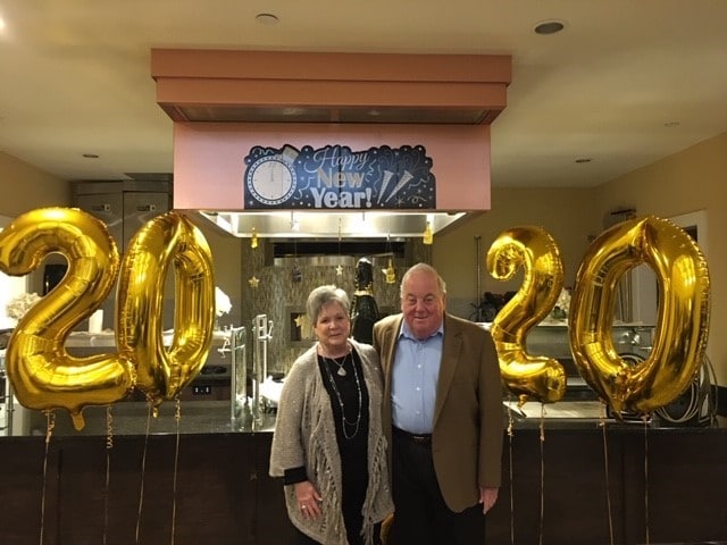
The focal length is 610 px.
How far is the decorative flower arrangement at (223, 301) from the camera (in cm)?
319.5
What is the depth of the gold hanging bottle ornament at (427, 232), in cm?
314.6
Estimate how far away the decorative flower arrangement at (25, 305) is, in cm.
309.8
